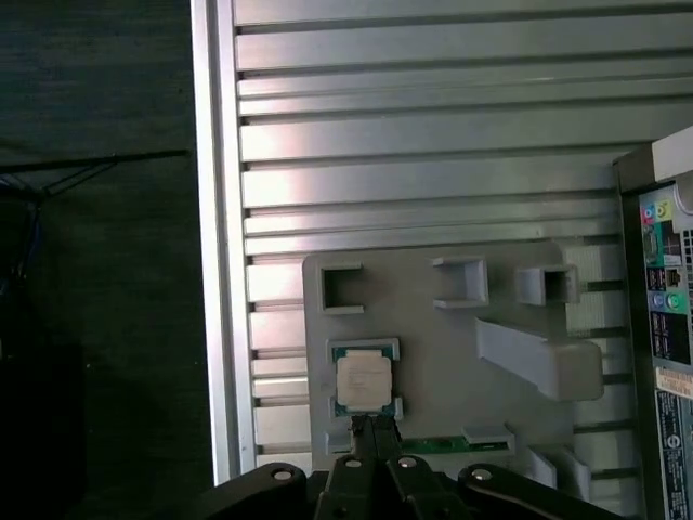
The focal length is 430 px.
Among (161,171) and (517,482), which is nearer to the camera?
(517,482)

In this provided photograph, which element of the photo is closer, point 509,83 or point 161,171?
point 509,83

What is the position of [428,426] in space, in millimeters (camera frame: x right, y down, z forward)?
(69, 133, 353)

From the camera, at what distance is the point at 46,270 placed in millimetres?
1198

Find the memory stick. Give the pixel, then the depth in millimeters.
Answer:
[433, 444], 342 millimeters

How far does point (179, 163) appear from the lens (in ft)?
3.99

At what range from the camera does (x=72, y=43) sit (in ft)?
4.07

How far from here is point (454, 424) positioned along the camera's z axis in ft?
1.16

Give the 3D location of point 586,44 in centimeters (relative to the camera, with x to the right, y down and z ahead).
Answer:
(21.1, -19.2, 37.1)

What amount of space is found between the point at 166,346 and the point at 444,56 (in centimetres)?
108.5

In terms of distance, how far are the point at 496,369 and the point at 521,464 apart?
0.08m

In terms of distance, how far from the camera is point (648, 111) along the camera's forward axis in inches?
14.50

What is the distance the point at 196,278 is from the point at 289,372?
36.16 inches

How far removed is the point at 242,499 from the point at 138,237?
4.103ft

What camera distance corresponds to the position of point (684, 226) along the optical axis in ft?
1.00

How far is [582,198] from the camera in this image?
1.205 ft

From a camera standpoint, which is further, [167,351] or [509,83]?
[167,351]

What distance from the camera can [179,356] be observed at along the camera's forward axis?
118.9 cm

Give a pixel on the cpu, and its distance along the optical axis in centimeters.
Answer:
(365, 379), 33.9 centimeters
